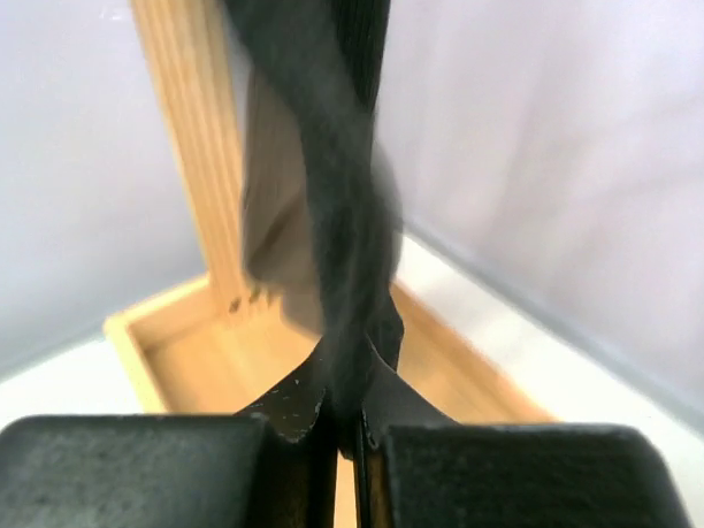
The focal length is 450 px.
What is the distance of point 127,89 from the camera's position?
15.65 inches

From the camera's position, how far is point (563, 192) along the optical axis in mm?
407

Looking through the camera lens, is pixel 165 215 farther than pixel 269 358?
Yes

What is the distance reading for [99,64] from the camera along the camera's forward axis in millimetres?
374

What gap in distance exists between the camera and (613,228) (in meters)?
0.38

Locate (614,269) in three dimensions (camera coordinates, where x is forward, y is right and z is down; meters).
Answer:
(0.398, 0.235, 0.005)

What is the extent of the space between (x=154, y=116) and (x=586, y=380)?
0.47m

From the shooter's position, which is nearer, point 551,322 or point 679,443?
point 679,443

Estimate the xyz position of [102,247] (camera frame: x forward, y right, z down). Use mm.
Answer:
(459, -254, -16)

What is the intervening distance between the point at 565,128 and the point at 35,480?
0.42m

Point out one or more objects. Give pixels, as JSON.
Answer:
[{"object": "black sock", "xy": [341, 223]}]

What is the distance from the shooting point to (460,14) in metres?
0.41

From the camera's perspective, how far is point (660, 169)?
33.5 cm

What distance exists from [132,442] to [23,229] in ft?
1.52

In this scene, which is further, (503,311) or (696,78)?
(503,311)

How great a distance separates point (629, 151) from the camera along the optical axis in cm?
34.8

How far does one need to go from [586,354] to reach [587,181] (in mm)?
168

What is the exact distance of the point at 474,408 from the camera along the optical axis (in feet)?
1.22
